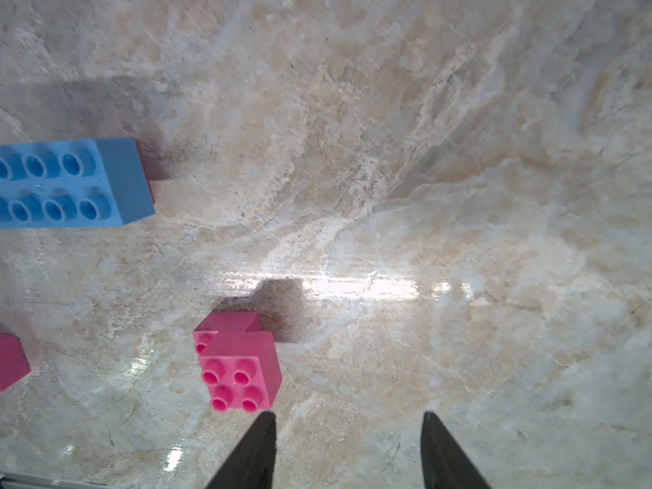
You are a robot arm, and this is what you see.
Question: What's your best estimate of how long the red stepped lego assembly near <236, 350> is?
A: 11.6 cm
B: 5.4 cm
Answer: B

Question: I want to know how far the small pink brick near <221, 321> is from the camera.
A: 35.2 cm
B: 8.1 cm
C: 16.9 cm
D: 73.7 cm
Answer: C

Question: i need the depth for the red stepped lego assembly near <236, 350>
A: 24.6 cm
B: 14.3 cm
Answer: B

